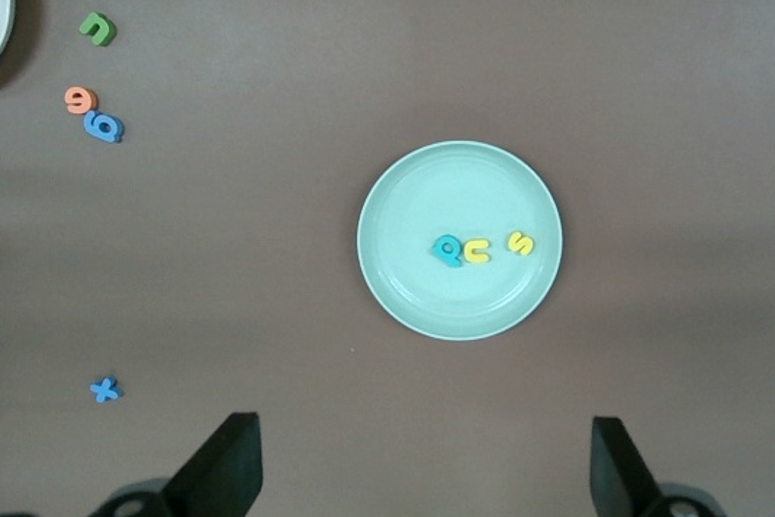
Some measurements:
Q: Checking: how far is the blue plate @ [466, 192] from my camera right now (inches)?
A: 21.8 inches
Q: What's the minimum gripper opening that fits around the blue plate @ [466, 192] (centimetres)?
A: 19.8 centimetres
